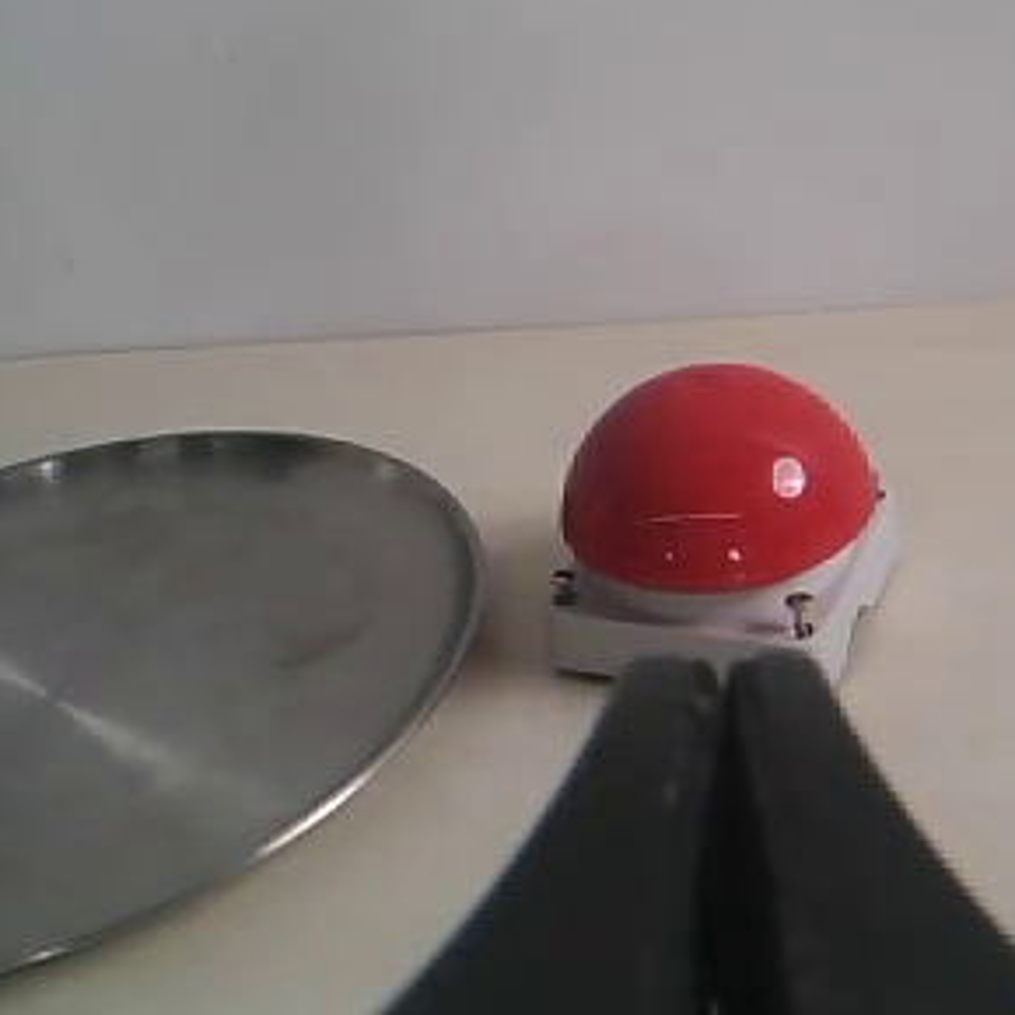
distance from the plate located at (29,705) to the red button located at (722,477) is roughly 21.8cm
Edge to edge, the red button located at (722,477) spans 8.7cm.
